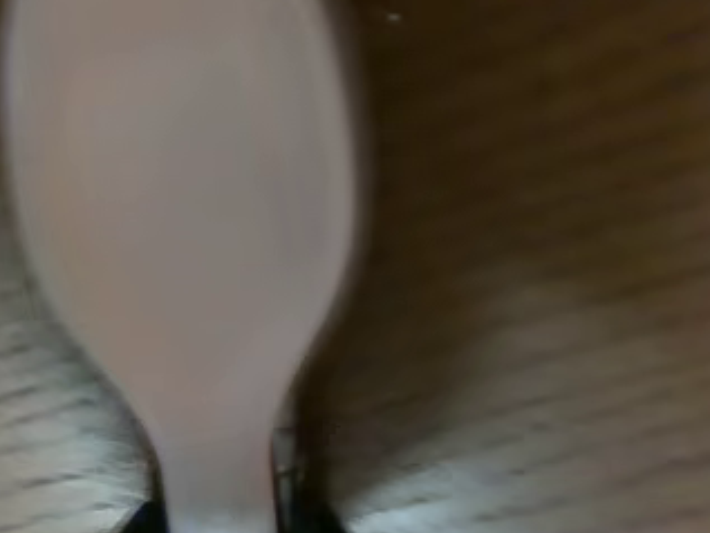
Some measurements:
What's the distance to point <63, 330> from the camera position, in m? Approximately 0.082 m.
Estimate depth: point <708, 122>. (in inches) That's 3.1 in.
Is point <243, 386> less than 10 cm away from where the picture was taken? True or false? True
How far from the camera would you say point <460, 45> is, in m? Roughly 0.074 m.
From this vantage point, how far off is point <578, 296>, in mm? 85 mm or so.
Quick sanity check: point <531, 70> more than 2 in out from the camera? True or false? True
